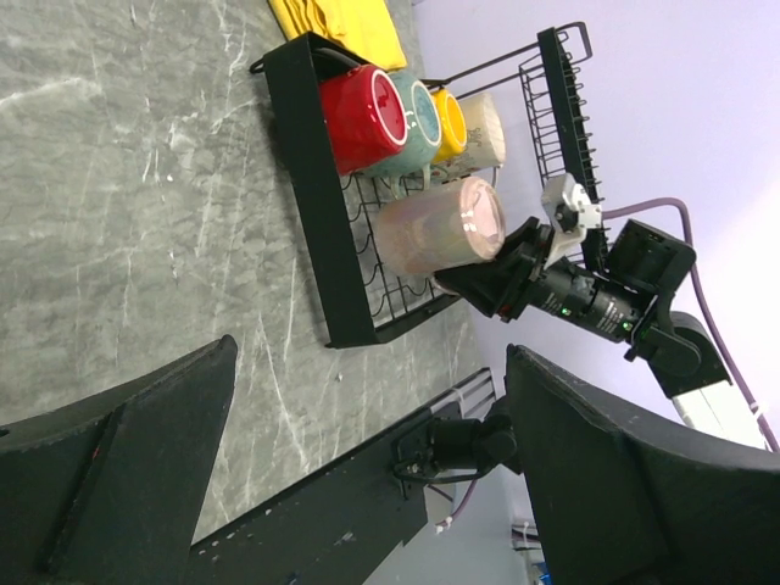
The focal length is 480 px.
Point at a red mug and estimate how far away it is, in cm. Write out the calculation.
Location: (361, 100)
Endpoints: (353, 70), (376, 162)
Apparent size = √((376 - 353)² + (162 - 70)²) = 95 px
Actual size ≈ 8.0 cm
Distance = focal length × actual size / apparent size = 480 × 8.0 / 95 = 40.4 cm
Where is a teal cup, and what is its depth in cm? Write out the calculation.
Location: (423, 140)
Endpoints: (392, 191), (422, 83)
Apparent size = √((422 - 392)² + (191 - 83)²) = 112 px
Actual size ≈ 12.5 cm
Distance = focal length × actual size / apparent size = 480 × 12.5 / 112 = 53.6 cm
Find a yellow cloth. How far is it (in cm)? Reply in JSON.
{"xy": [358, 24], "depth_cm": 59.6}
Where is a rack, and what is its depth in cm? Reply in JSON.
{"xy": [334, 218], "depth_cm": 41.6}
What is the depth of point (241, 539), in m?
0.35
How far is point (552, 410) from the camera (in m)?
0.11
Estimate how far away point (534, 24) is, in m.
0.81
